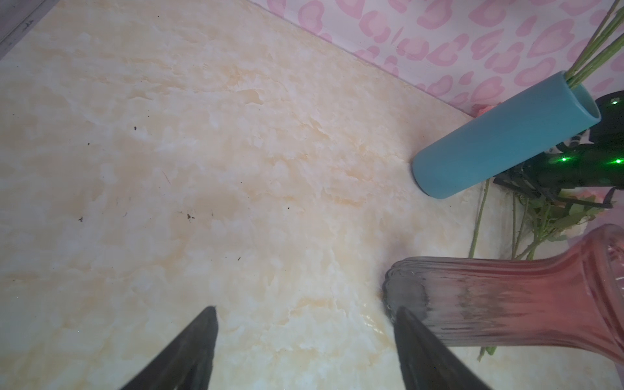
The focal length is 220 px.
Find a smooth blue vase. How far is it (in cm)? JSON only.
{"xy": [549, 112], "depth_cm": 26.1}
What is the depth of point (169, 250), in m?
0.238
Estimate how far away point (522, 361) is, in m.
0.370
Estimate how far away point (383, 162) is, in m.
0.413
